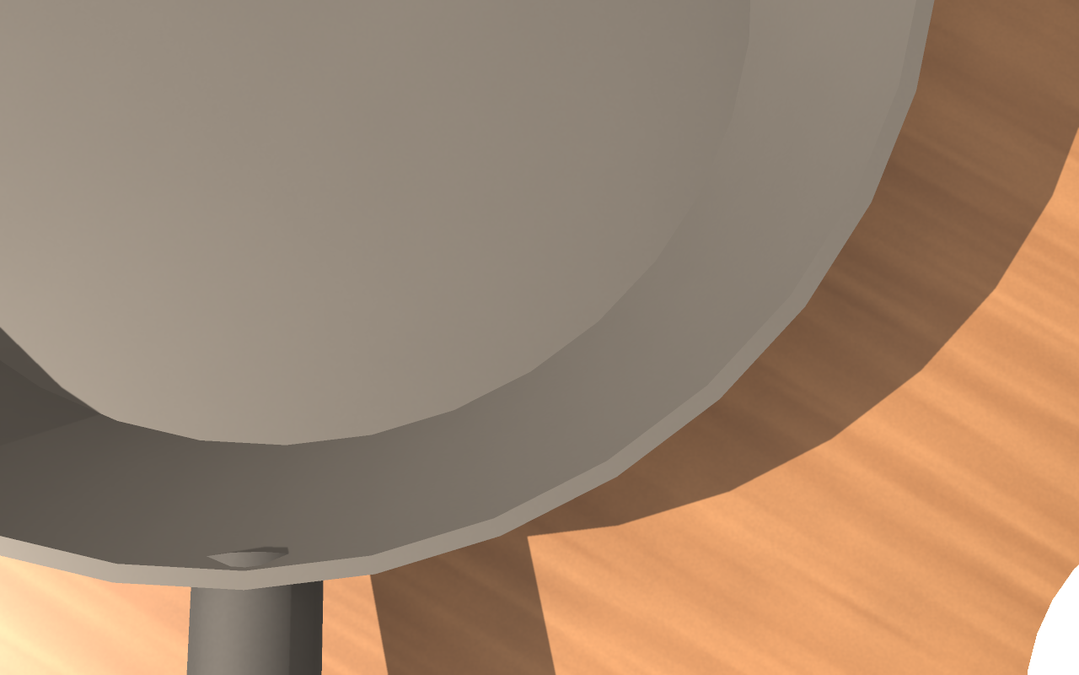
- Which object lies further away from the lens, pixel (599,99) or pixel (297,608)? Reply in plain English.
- Pixel (599,99) is further away.
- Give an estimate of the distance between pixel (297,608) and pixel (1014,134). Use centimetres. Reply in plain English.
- Roughly 16.7 cm.
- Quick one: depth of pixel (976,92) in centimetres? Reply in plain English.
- It's about 30.2 cm away.
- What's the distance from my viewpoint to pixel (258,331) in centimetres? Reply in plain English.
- Depth: 29.0 cm.
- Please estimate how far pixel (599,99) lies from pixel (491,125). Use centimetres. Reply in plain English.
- I get 2.2 cm.
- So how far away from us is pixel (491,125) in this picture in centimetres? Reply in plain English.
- Close to 29.7 cm.
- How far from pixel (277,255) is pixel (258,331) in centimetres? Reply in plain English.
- It's about 1.5 cm.
